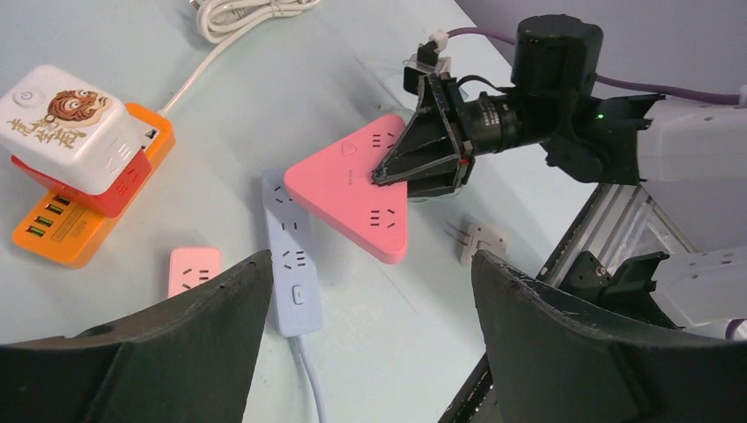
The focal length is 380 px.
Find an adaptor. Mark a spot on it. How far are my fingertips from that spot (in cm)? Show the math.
Where the fingertips would meet: pixel (372, 260), depth ≈ 14.9 cm
Adaptor: pixel (69, 132), depth ≈ 23.0 cm
Ahead = object depth - fingertip depth = 23.0 - 14.9 = 8.1 cm
Right of the fingertips ≈ -18.7 cm
Down from the fingertips ≈ -6.8 cm
Straight-line distance = √(ahead² + right² + down²) = √(8.1² + (-18.7)² + (-6.8)²) = 21.5 cm
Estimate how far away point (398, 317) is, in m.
0.439
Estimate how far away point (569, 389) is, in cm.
7.5
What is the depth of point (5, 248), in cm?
32.2
